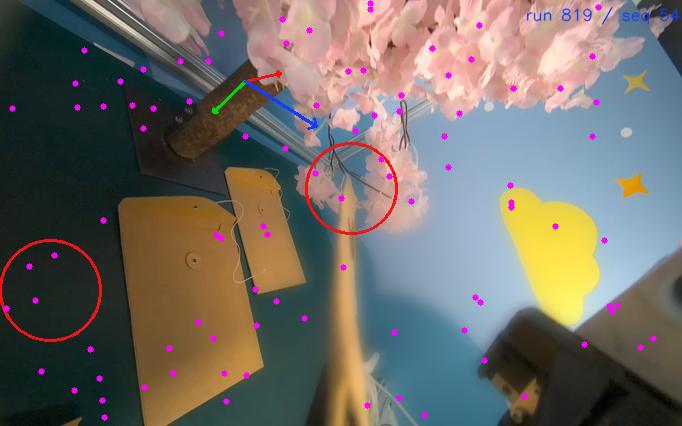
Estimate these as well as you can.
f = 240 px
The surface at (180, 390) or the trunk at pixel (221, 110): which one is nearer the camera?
the surface at (180, 390)

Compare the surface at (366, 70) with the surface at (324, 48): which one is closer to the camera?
the surface at (324, 48)

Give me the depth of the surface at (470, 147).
69.9 centimeters

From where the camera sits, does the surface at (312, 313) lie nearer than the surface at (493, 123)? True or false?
true

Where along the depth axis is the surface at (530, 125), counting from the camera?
64.3 centimeters

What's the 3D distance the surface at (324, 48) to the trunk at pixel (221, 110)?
24.4 centimeters

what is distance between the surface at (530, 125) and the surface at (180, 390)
90.6 centimeters

